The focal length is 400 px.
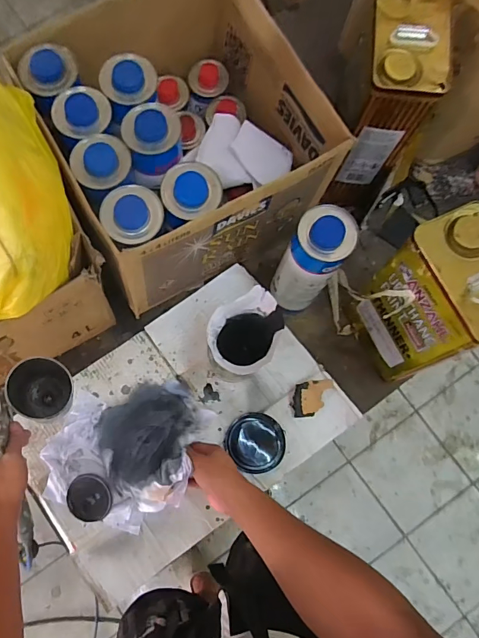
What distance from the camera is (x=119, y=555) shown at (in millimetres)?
568

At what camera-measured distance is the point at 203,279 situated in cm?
75.2

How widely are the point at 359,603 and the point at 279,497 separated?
1.001 meters

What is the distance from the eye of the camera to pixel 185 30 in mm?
776

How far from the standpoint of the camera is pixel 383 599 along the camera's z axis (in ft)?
1.171

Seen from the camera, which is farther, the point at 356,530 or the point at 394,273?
the point at 356,530

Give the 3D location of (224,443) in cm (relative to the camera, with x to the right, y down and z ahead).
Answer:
(-2.8, 21.4, 65.3)

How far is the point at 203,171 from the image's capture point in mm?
593

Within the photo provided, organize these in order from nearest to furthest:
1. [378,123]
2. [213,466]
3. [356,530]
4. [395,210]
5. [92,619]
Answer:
[213,466] → [378,123] → [395,210] → [92,619] → [356,530]

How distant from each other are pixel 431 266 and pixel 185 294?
0.393 m

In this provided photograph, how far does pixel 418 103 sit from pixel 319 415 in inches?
18.08

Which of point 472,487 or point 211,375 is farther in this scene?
point 472,487

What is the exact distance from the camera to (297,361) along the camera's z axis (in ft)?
2.401

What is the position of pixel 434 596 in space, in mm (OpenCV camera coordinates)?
(631, 915, 1264)

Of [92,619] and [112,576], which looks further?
[92,619]

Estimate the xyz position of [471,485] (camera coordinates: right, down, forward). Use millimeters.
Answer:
(774, 580, 1401)

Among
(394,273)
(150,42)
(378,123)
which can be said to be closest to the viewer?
(394,273)

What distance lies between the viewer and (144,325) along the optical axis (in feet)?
2.322

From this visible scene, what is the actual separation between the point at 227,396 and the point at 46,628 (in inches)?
41.73

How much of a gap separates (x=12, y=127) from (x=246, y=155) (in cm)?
35.1

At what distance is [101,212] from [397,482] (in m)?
1.290

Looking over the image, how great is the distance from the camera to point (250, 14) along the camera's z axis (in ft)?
2.311

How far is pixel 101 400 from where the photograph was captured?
0.654 metres
